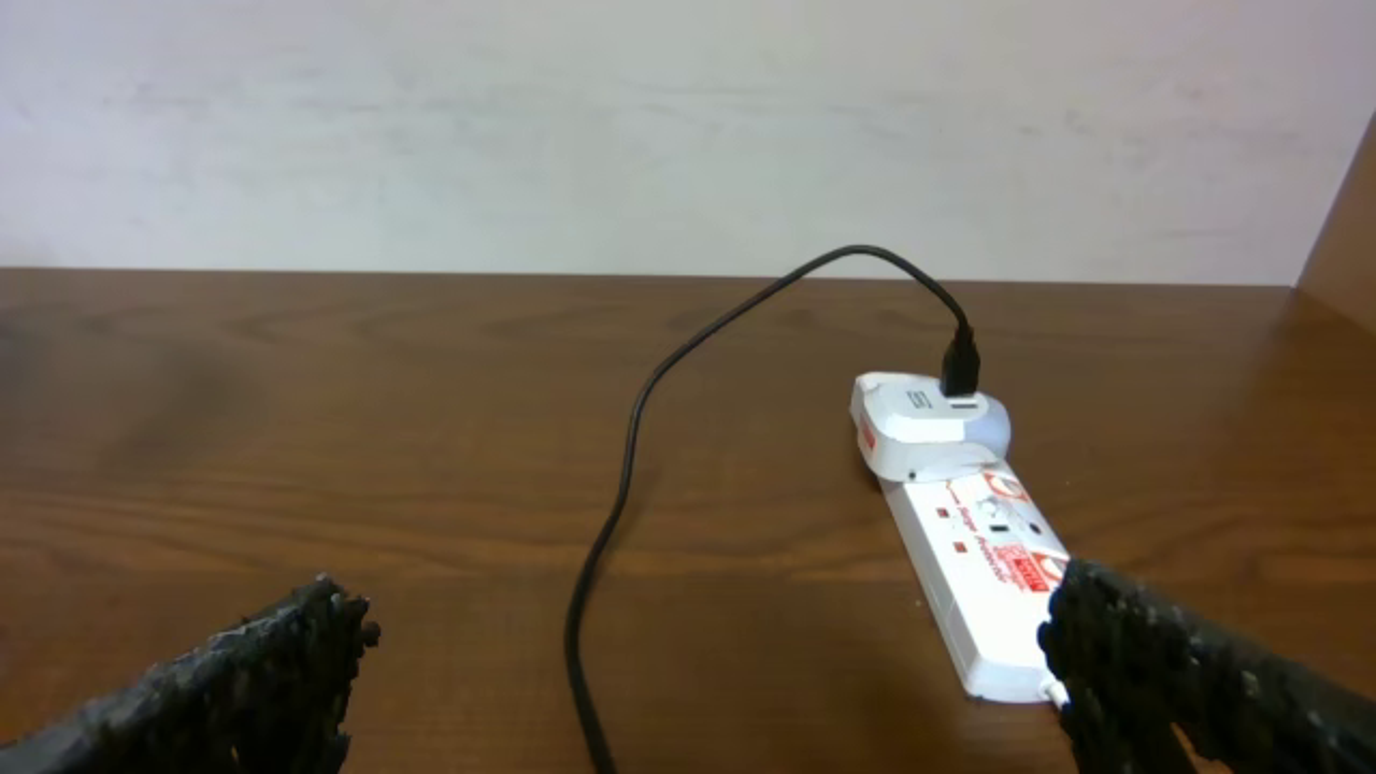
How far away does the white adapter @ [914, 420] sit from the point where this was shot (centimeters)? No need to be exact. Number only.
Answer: 33
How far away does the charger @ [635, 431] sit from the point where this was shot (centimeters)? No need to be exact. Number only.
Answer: 40
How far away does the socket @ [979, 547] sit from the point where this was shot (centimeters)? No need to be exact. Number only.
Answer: 30
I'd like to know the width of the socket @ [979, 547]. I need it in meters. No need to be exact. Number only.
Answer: 0.06
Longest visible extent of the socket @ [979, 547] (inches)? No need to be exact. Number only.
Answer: 4
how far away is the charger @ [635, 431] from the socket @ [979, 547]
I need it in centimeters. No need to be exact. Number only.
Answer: 19
